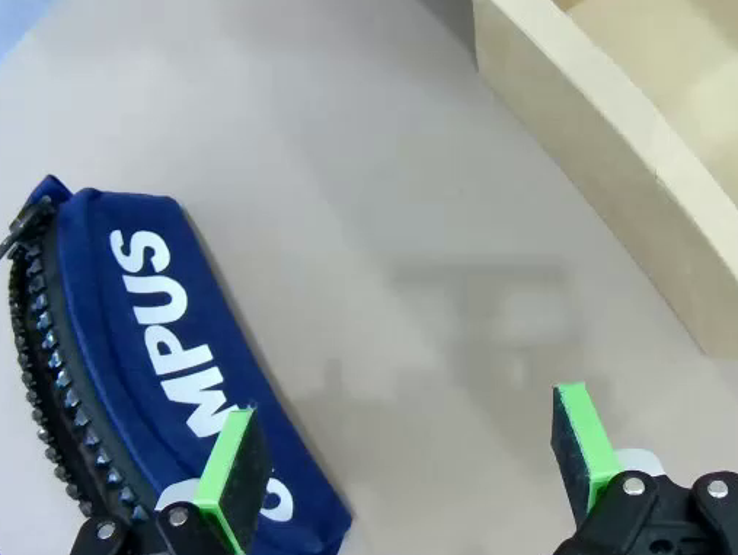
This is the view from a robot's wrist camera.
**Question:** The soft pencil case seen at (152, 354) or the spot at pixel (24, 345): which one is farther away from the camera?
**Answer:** the soft pencil case seen at (152, 354)

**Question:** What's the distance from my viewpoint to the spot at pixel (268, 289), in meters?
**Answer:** 0.268 meters

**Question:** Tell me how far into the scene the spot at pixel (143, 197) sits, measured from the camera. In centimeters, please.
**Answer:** 25.0 centimeters

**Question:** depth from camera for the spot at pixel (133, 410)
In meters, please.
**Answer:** 0.177 meters

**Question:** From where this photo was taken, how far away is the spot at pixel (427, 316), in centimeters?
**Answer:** 25.0 centimeters

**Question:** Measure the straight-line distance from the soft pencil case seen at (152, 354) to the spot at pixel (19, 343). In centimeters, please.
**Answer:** 5.7 centimeters

